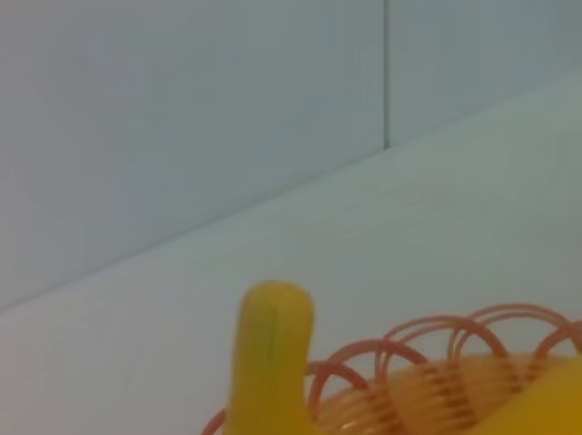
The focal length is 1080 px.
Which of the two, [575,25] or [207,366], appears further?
[575,25]

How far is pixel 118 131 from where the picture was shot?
0.509m

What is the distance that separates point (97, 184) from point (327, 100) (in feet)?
0.551

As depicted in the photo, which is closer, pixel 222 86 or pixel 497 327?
pixel 497 327

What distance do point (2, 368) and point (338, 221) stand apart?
0.200 meters

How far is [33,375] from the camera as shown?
1.441 feet

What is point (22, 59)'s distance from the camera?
0.459 meters

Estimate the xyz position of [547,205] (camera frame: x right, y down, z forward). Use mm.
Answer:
(139, -6, 589)

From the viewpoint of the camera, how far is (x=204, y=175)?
1.843ft

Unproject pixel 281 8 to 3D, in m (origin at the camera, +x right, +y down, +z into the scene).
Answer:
(-0.005, -0.112, 0.573)

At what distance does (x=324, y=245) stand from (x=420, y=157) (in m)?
0.146

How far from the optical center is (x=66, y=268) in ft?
1.669

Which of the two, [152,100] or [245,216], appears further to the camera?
[245,216]

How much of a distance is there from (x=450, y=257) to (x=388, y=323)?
0.075 meters

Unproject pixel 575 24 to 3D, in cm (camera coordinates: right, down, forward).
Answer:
(22.3, -15.2, 83.9)

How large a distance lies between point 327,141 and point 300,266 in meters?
0.130

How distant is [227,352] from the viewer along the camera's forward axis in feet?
1.474

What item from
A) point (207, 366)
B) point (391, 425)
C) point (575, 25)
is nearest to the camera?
point (391, 425)

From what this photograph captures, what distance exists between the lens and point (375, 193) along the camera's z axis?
614 mm

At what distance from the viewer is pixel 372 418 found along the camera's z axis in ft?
1.105

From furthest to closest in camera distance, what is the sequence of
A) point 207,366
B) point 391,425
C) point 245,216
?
1. point 245,216
2. point 207,366
3. point 391,425

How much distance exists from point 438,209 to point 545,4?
27.8 centimetres

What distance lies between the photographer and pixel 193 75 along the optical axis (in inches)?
21.15
